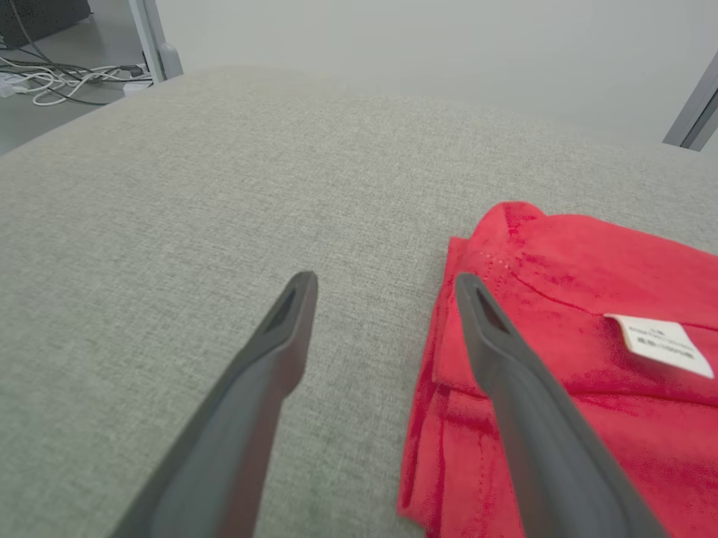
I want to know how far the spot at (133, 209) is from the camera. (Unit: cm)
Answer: around 20.8cm
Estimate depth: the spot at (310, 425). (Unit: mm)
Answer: around 128mm
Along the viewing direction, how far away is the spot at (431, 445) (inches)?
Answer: around 4.7in
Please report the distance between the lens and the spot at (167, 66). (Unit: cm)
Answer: around 84.5cm
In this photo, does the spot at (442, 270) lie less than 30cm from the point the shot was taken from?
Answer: yes
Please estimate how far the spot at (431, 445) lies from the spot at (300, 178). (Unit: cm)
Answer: around 16.6cm
